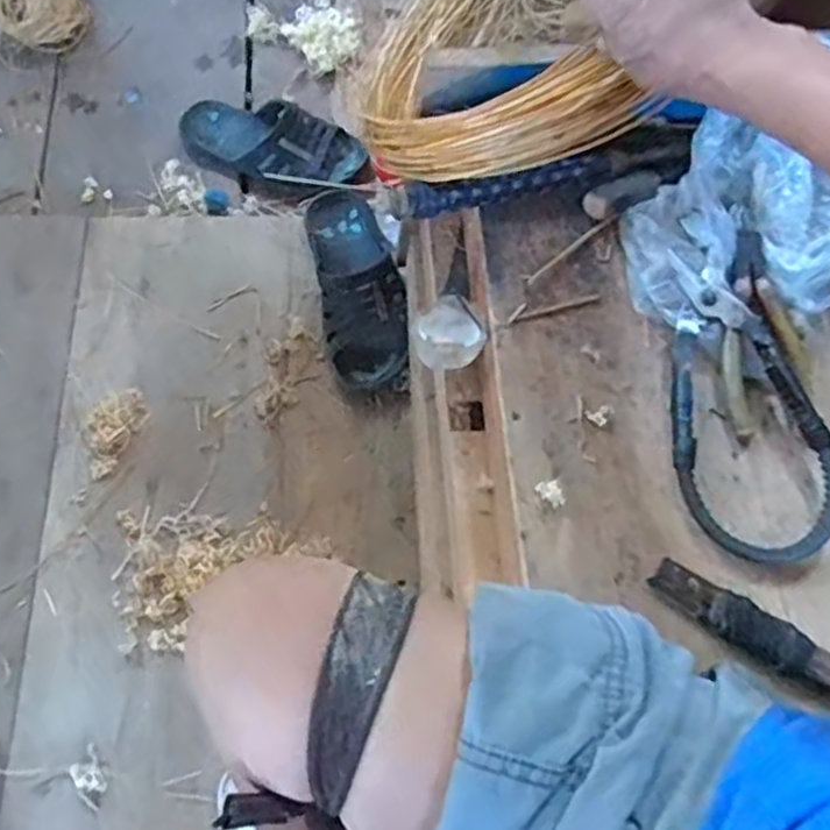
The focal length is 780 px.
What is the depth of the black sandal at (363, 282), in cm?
88.4
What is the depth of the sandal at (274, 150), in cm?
98.9
